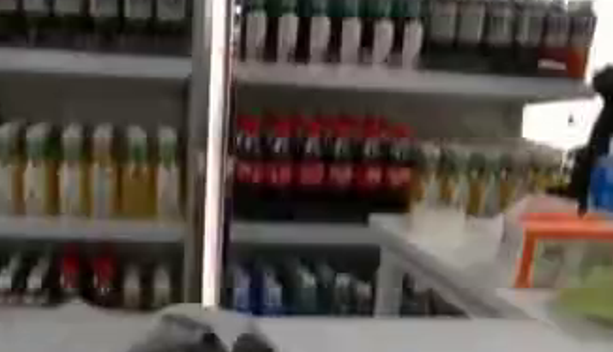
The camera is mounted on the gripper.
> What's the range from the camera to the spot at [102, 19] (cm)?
around 133.9 cm
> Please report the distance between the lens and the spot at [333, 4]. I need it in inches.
around 57.9 in
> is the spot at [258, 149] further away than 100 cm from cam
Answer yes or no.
yes
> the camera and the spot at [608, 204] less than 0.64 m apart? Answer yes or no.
no
